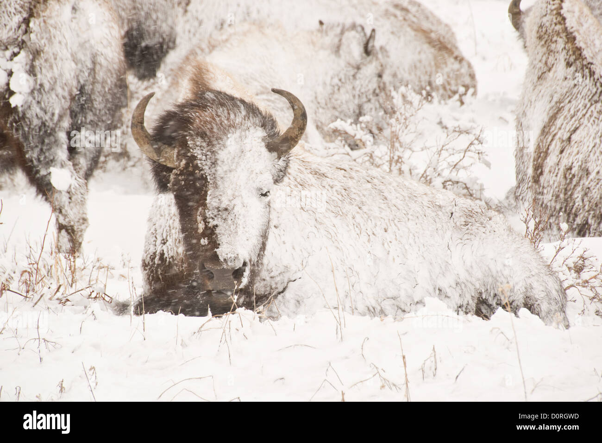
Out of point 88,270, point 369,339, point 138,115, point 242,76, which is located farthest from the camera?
point 242,76

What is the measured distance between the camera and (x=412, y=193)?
3.85m

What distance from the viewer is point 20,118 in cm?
439

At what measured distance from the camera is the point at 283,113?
5.27 meters

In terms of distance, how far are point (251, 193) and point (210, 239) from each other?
46 cm

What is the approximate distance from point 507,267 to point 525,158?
5.37 feet

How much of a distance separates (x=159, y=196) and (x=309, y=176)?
1297mm

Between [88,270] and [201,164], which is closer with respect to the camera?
[201,164]

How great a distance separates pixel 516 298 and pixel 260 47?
14.3 ft

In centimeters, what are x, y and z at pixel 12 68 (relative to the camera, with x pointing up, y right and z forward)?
(158, -297, 430)

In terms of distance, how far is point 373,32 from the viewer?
619 cm

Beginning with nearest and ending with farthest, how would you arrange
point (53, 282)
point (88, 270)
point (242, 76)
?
point (53, 282) < point (88, 270) < point (242, 76)

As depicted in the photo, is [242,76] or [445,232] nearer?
[445,232]

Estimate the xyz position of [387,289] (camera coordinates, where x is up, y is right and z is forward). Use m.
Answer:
(-0.56, 0.71, 3.44)

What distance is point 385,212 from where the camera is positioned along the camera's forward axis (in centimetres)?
369

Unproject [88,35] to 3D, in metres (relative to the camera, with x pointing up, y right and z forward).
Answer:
(2.10, -2.40, 4.72)

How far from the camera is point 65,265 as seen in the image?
421 centimetres

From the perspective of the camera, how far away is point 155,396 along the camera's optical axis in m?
1.67

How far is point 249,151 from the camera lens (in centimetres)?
313

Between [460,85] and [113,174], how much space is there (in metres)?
4.54

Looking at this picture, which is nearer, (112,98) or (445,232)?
(445,232)

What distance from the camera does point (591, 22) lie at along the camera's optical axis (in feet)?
14.4
